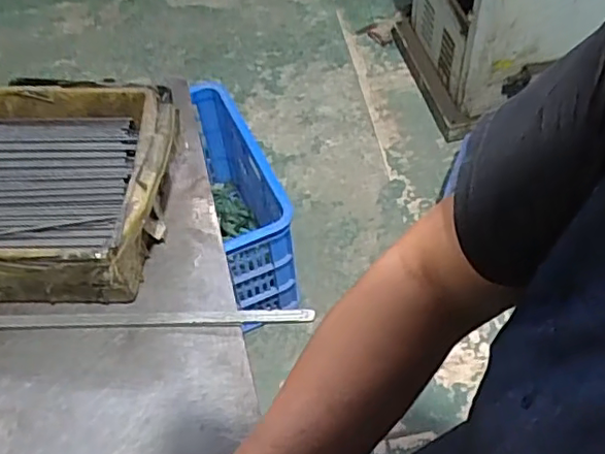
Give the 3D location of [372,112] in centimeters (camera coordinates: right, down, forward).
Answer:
(18.2, -29.0, 160.5)

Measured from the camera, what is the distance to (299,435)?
33.7 centimetres

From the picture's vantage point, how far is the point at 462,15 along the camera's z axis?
1420 mm

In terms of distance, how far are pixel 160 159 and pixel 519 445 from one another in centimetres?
33.9

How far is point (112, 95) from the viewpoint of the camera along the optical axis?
1.770ft

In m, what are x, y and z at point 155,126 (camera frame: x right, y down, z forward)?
(-0.119, -0.081, 0.519)

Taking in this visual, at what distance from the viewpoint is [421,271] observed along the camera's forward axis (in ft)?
1.16

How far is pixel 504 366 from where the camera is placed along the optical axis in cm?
28.8

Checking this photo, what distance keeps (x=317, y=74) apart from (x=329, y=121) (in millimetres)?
168

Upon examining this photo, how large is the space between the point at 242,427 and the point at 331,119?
48.50 inches

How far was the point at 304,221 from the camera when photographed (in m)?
1.41

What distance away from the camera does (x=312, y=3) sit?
187.0 cm

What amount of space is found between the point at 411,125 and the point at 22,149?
1.16 meters

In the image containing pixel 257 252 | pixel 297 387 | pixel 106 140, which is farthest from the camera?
pixel 257 252

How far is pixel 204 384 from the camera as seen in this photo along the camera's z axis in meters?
0.46

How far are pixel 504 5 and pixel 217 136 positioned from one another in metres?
0.66

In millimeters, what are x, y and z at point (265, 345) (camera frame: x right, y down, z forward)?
(-72, 236, 1239)

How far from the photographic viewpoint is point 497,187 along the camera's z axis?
30.4 cm

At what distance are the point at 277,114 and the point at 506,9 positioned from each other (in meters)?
0.60

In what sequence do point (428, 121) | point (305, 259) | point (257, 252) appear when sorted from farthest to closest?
1. point (428, 121)
2. point (305, 259)
3. point (257, 252)

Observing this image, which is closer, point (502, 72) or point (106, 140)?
point (106, 140)

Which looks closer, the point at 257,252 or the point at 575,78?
the point at 575,78

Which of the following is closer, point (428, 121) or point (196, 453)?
point (196, 453)
